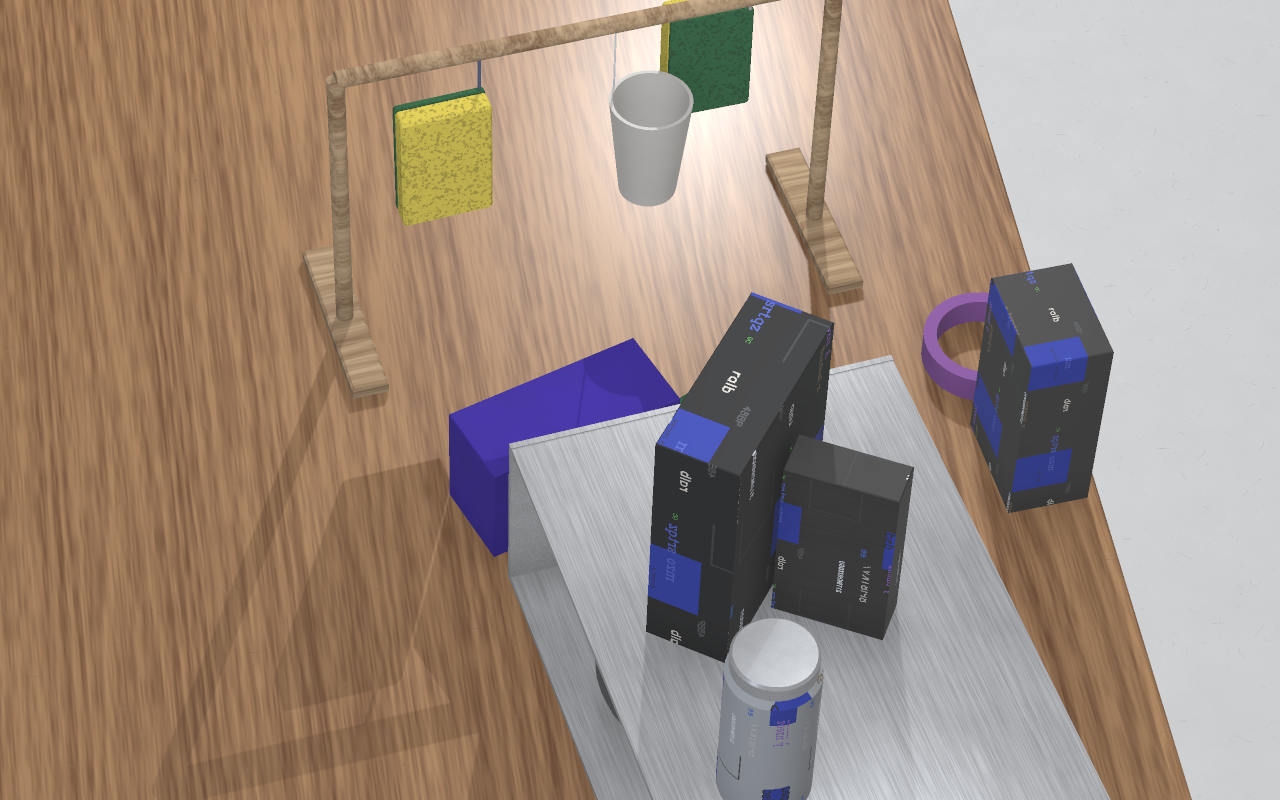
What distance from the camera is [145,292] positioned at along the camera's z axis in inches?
126.88

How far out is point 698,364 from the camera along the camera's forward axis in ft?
10.463

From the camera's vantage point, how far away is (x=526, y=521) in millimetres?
2988

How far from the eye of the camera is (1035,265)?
4.396 metres

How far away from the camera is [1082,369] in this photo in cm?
298.3

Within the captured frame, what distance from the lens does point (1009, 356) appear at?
3.015 m

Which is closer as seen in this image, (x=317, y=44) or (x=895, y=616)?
(x=895, y=616)

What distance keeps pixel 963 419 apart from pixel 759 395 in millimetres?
508

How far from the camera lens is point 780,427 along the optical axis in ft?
8.832

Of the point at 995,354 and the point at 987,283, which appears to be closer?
the point at 995,354

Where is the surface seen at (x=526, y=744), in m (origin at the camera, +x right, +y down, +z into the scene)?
(-0.085, 0.256, 2.937)

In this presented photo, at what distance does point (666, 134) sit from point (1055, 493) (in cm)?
41.5

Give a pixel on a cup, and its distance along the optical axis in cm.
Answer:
(649, 134), 306.8 cm

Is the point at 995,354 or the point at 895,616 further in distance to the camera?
the point at 995,354

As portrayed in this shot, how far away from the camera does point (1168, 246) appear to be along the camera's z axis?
174.06 inches

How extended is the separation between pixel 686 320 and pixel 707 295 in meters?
0.033

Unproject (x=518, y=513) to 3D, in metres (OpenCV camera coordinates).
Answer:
(-0.092, 0.086, 2.978)

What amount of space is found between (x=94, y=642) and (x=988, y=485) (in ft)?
2.328
